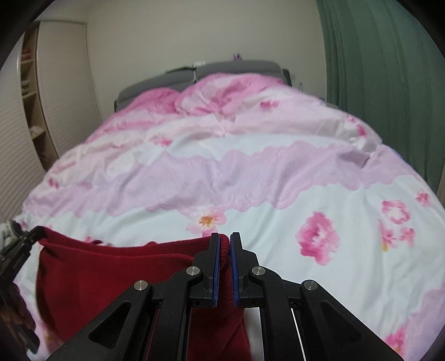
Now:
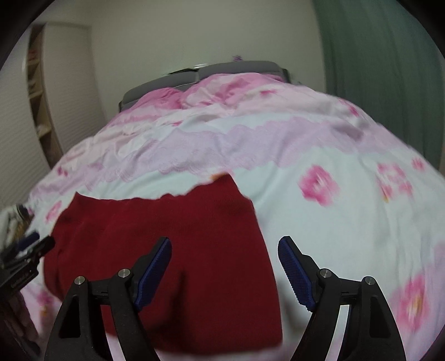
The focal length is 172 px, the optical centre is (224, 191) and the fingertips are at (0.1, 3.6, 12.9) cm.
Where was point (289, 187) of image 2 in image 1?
[285, 236]
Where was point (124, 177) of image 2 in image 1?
[110, 210]
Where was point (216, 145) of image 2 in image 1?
[207, 178]
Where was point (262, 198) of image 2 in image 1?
[254, 251]
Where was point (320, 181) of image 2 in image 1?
[320, 232]
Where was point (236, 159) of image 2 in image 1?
[230, 196]
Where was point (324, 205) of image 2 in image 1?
[321, 262]
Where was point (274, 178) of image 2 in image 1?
[270, 223]
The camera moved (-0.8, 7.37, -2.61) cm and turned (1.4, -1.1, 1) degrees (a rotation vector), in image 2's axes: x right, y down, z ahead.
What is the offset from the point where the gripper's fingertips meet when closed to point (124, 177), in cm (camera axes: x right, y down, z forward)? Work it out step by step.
Same point in image 1: (110, 210)
Lens distortion: too large to triangulate
Depth by eye ≈ 29.9 cm
Right of the camera ≈ -19.9 cm
Down from the camera ≈ -2.7 cm
From the fingertips = (right, down, depth) - fingertips = (-19.9, -2.7, 29.9) - (0.1, 3.6, 12.9) = (-20.0, -6.3, 17.0) cm
Between the fingers? no
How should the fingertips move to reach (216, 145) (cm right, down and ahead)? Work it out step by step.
Same point in image 1: (207, 178)
Lens distortion: small
Without the rotation = (207, 178) rotated by (-1.4, 1.1, -1) degrees = (210, 183)
Shift in y = 183 - 145 = 38 px
Pixels from centre = 183 - 191 = -8 px
Depth = (focal length * move down - pixels from centre * move ahead) / shift = (172 * 7.37 - (-8) * (-2.61)) / 38 = (1267.64 - 20.88) / 38 = 1246.76 / 38 = 32.8 cm
Right of the camera ≈ -1.6 cm
Down from the camera ≈ -9.0 cm
From the fingertips = (right, down, depth) - fingertips = (-1.6, -9.0, 32.8) - (0.1, 3.6, 12.9) = (-1.7, -12.6, 19.9) cm
Between the fingers? no
